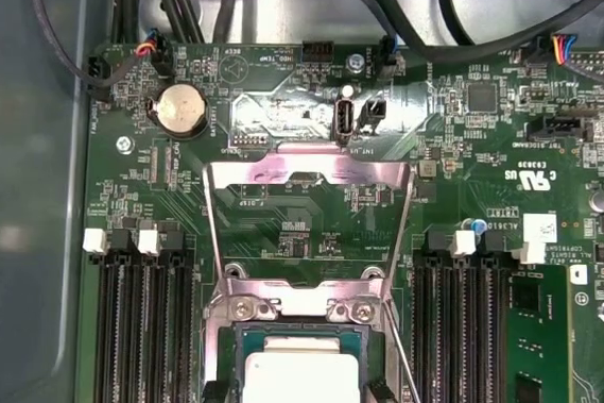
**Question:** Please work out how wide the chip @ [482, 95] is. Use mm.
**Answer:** Close to 12mm.

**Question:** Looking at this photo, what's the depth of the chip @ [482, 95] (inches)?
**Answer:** Looks like 6.7in.

